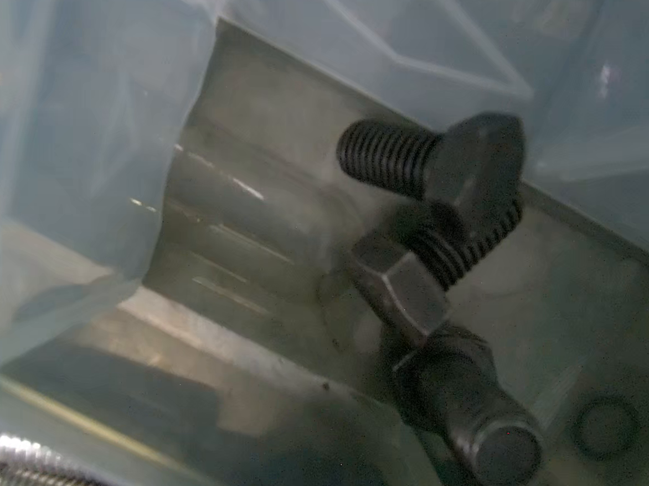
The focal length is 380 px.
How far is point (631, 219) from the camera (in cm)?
8.4
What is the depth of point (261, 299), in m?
0.09
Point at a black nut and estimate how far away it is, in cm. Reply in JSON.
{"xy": [398, 286], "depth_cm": 6.5}
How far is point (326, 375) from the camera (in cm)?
9.1
